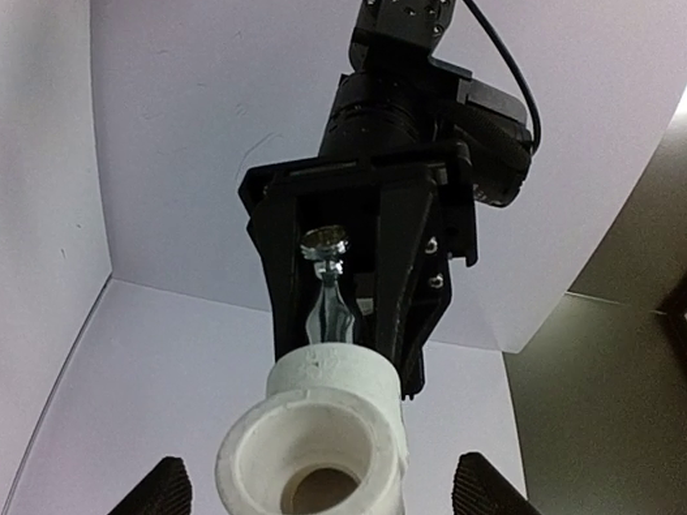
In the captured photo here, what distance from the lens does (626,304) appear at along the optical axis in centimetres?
139.3

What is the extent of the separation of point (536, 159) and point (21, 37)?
76.7cm

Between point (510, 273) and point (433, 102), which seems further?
point (510, 273)

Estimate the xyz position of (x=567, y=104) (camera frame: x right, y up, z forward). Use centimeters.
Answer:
(35.9, 24.0, 62.8)

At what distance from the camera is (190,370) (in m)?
0.81

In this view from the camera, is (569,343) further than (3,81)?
Yes

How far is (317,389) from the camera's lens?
84 millimetres

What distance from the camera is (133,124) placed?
0.67 m

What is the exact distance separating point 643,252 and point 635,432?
1.978ft

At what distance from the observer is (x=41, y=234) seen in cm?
54.8

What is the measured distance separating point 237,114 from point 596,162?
2.003ft

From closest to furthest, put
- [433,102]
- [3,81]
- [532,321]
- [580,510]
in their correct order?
[433,102] → [3,81] → [580,510] → [532,321]

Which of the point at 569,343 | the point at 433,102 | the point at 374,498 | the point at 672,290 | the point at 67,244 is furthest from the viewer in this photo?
the point at 672,290

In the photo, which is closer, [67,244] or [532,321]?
[67,244]

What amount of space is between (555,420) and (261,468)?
1.06 meters

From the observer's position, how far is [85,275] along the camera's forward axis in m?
0.74

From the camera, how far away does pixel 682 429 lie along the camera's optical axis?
1.01m

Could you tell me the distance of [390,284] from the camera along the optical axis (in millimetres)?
146

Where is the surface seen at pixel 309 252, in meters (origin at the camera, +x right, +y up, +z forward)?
(-0.012, 0.002, 0.160)

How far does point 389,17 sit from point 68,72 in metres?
0.52

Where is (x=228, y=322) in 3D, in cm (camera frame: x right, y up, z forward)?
(-24.3, -13.9, 92.6)

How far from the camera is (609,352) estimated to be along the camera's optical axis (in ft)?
3.81

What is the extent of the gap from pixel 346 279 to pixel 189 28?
0.58 meters
